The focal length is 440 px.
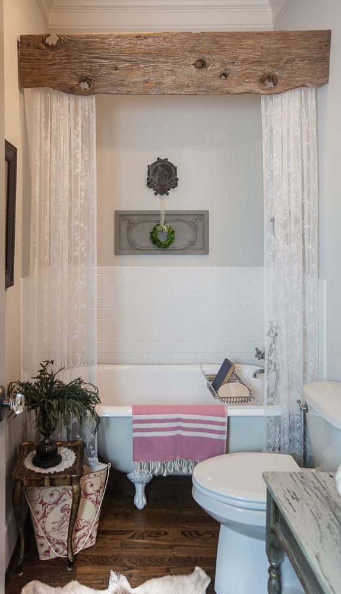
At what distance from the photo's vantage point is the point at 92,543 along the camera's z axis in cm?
215

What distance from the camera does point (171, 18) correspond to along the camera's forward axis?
3.17 m

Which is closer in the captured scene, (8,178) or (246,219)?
(8,178)

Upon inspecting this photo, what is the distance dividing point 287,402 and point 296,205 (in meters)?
1.03

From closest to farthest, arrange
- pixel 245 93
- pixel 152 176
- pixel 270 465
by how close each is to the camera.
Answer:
pixel 270 465
pixel 245 93
pixel 152 176

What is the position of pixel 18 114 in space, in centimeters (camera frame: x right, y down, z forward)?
(-76, -91, 221)

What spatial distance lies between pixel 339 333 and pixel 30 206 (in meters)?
1.75

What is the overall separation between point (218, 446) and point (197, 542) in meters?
0.47

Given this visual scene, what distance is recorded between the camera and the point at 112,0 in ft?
10.2

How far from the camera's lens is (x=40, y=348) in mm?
2275

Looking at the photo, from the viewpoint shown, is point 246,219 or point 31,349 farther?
point 246,219

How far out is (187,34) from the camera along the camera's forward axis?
224cm

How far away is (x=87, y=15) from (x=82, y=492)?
312cm

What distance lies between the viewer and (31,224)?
224cm

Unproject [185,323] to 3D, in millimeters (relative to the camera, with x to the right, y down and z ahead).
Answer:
(115, 200, 3344)

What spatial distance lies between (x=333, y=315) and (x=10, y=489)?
181cm

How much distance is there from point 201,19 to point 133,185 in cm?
126

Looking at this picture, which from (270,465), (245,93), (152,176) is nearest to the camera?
(270,465)

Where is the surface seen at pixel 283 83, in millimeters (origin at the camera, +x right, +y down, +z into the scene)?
(579, -1093, 2258)

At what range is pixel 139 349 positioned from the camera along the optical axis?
10.9ft

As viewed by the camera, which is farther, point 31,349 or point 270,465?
point 31,349

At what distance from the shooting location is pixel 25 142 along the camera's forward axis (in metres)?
2.35

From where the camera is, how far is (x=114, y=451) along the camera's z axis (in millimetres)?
2389
